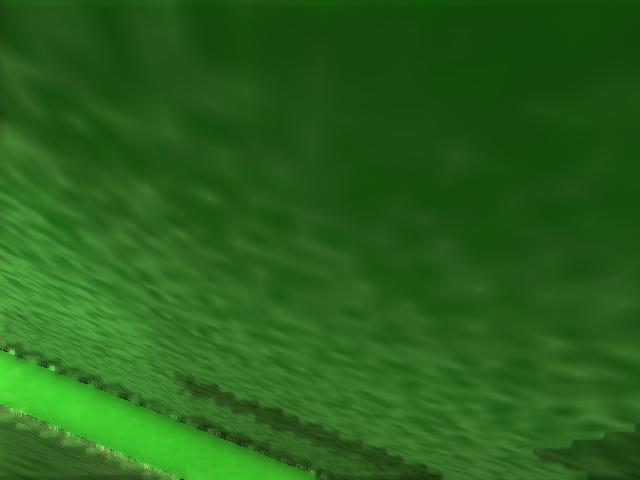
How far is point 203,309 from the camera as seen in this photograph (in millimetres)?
202

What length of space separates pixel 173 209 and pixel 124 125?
0.106ft

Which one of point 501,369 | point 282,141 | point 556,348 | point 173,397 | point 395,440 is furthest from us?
point 173,397

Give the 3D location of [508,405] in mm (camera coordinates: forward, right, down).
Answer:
(172, 73, 64)

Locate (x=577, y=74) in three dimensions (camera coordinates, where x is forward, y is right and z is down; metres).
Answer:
(0.062, 0.036, -0.023)

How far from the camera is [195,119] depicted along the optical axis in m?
0.096

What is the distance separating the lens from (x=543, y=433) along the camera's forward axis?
0.605 feet

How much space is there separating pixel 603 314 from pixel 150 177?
12.0cm

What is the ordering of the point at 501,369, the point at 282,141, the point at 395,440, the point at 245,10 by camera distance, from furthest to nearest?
the point at 395,440 → the point at 501,369 → the point at 282,141 → the point at 245,10

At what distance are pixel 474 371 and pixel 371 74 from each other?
12.0 cm

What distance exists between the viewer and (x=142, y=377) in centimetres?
44.2

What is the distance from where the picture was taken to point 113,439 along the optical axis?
665 millimetres

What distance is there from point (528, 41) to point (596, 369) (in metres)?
0.105

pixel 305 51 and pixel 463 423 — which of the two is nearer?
pixel 305 51

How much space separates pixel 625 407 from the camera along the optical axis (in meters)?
0.140

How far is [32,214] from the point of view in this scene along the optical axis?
0.176 meters

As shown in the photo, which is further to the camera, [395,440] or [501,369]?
[395,440]

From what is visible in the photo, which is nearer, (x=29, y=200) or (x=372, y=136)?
(x=372, y=136)

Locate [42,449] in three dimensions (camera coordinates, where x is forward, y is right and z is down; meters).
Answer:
(0.134, -0.084, 0.063)

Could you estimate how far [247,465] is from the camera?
0.662 m

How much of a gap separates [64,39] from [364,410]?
8.93 inches

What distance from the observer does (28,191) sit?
0.522 ft

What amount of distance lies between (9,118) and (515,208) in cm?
13.2
